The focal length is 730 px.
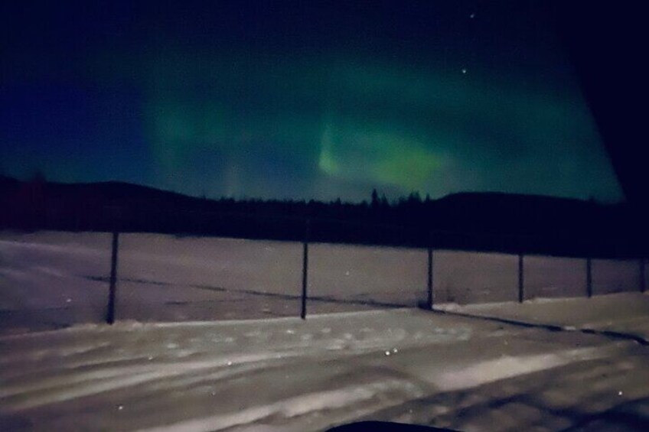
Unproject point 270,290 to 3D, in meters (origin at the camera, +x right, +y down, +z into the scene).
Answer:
(-1.37, 1.88, 18.45)

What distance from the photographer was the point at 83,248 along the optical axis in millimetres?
31922

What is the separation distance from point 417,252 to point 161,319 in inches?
1215

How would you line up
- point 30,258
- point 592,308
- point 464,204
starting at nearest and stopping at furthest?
point 592,308, point 30,258, point 464,204

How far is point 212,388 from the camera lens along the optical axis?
684 cm

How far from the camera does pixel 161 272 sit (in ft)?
73.5

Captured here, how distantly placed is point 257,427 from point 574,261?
3477 centimetres

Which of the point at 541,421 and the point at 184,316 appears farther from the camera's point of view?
the point at 184,316

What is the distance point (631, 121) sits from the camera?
10766 mm

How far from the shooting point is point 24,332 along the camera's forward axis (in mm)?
9477

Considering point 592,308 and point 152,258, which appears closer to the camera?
point 592,308

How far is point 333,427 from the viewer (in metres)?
5.70

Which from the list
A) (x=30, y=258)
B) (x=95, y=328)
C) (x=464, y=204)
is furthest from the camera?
(x=464, y=204)

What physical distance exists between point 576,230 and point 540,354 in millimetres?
44065

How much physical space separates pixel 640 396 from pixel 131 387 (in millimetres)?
5047

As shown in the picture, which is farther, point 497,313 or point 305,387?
point 497,313

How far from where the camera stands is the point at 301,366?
26.2ft

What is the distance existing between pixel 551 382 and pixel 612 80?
506 centimetres

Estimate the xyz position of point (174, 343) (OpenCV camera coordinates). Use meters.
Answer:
(-1.87, 1.60, 9.11)

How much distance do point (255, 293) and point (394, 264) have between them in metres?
14.8

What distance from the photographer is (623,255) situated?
34.6 metres

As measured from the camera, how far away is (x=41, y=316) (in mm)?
11297

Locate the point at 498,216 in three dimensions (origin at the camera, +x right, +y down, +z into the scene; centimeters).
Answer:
(1477, 0, 6166)
